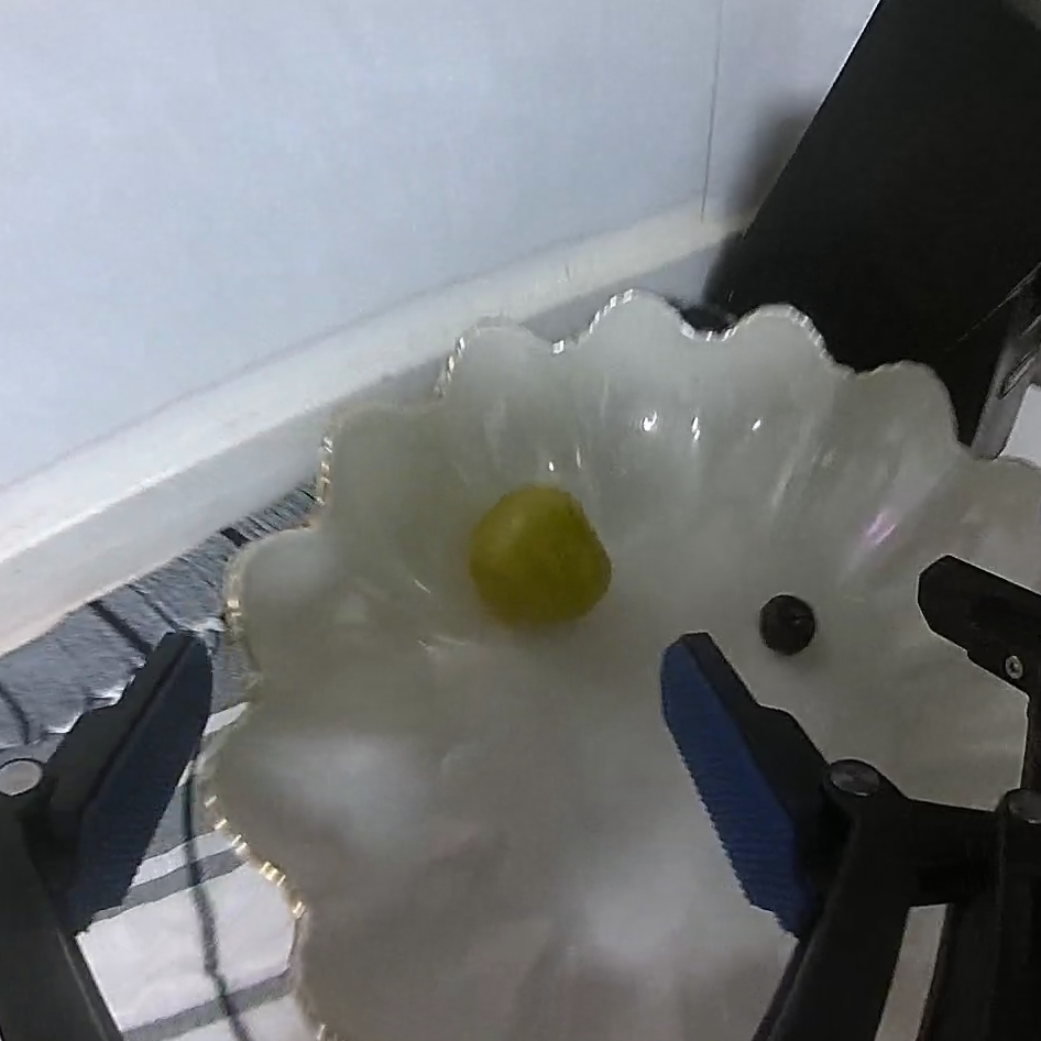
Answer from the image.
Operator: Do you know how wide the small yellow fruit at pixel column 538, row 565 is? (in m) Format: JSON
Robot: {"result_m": 0.043}
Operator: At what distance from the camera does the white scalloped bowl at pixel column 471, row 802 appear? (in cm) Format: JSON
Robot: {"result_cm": 19.2}
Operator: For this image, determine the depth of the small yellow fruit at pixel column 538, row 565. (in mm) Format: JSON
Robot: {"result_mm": 210}
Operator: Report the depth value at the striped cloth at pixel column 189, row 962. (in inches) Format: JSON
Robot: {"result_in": 6.6}
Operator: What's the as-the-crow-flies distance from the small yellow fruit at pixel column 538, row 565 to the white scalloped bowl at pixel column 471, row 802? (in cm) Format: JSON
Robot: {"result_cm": 7.9}
